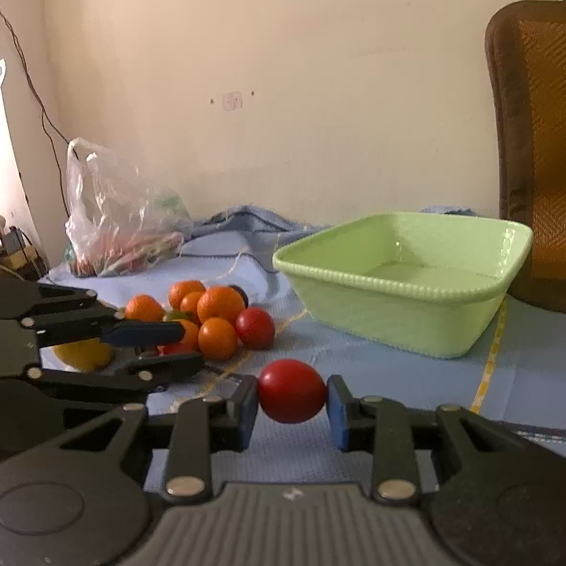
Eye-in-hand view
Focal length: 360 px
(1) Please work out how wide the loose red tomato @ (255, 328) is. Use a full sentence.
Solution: The breadth of the loose red tomato @ (255, 328) is about 2.7 cm.
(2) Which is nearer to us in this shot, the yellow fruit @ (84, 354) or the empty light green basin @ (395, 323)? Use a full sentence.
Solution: In this photo, of the yellow fruit @ (84, 354) and the empty light green basin @ (395, 323), the one closer to the camera is the empty light green basin.
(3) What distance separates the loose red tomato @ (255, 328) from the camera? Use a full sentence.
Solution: The camera sees the loose red tomato @ (255, 328) at a depth of 25.0 cm.
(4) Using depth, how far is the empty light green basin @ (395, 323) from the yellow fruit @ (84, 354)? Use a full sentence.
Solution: The distance separating the empty light green basin @ (395, 323) and the yellow fruit @ (84, 354) is roughly 23.8 cm.
